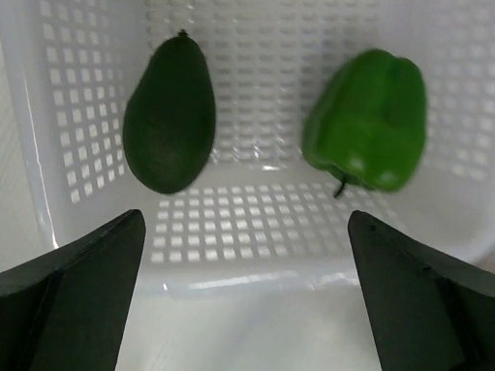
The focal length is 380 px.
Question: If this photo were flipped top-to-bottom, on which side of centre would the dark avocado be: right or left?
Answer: Left.

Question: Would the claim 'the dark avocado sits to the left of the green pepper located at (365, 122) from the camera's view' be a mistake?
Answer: No.

